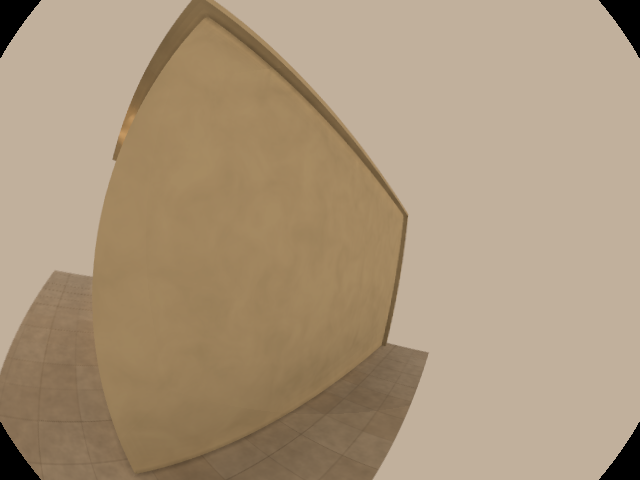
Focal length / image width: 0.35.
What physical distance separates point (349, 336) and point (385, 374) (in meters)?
1.093

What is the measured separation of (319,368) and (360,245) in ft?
5.259

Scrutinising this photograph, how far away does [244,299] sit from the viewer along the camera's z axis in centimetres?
135.1

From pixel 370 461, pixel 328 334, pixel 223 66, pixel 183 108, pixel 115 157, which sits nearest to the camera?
pixel 183 108

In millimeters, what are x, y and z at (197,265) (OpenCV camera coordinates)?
(-657, 137, 1060)

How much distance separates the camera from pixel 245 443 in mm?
1237

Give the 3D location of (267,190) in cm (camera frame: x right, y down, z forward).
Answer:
(-35.3, -33.3, 143.8)

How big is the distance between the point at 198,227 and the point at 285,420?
201.0 cm

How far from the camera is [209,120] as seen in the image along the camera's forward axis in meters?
0.997

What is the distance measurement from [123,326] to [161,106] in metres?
1.075

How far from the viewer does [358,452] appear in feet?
4.302

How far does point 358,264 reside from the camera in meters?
2.820

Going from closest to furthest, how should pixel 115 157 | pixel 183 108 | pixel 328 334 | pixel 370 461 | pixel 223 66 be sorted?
pixel 183 108, pixel 223 66, pixel 370 461, pixel 328 334, pixel 115 157

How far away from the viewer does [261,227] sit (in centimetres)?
143.0

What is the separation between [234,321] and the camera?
1.287m

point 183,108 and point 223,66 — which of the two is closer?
point 183,108

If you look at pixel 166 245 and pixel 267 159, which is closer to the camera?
pixel 166 245

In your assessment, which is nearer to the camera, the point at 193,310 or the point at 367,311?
the point at 193,310

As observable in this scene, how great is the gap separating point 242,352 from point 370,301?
8.100ft

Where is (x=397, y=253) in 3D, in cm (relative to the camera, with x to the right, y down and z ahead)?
(167.0, 29.1, 457.5)

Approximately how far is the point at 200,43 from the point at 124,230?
1117 mm

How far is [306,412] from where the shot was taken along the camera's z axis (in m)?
1.894

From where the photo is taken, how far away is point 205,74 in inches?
35.12
